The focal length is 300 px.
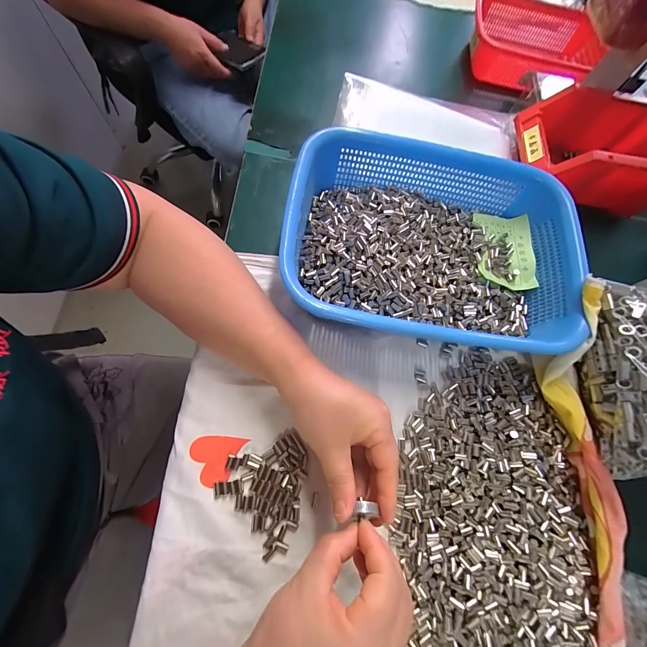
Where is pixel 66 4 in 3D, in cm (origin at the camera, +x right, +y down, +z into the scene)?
(-50.7, -63.1, 59.7)

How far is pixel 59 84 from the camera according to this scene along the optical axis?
968 mm

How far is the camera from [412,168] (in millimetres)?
333

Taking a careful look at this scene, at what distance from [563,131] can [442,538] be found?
512 millimetres

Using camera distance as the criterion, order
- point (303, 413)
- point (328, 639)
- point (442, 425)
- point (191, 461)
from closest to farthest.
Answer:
point (328, 639) → point (303, 413) → point (191, 461) → point (442, 425)

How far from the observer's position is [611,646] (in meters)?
0.235

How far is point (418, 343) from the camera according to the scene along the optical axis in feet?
1.053

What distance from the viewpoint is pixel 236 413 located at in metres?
0.277

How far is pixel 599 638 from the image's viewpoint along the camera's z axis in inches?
9.24

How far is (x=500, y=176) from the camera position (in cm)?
32.9

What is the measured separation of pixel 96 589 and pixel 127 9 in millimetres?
964

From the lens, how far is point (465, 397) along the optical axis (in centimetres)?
30.3

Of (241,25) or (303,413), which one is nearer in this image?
(303,413)

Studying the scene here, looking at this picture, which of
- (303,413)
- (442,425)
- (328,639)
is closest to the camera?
(328,639)

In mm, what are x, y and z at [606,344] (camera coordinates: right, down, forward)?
(252, 19, 270)

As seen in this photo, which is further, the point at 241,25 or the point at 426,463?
the point at 241,25

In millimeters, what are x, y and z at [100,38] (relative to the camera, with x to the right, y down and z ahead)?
(-462, -590, 625)

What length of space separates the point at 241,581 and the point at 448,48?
0.849 meters

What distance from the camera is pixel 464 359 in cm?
32.0

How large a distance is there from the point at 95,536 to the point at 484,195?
2.068 feet

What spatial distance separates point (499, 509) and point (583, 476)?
84mm

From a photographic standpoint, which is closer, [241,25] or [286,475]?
[286,475]
